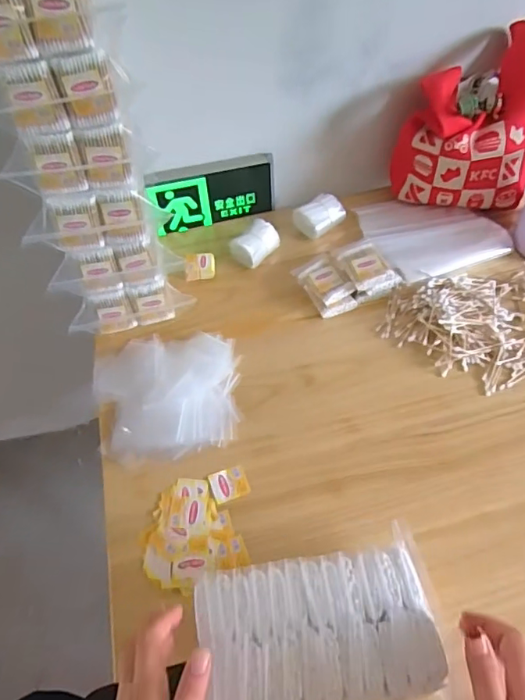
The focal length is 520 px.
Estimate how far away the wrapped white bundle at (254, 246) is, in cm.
85.1
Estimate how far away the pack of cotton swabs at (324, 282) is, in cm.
78.8
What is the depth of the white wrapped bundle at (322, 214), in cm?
87.8
